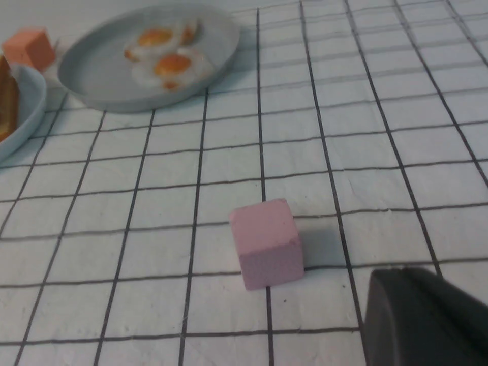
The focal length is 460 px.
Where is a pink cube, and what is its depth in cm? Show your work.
Location: (264, 229)
Edge pixels: (258, 203), (277, 284)
Apparent size = √((277 - 258)² + (284 - 203)²) = 83 px
Real size ≈ 4.8 cm
Depth = focal length · real size / apparent size = 460 · 4.8 / 83 = 26.6 cm
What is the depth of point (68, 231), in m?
0.33
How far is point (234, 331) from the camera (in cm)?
25.5
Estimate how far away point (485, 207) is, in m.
0.29
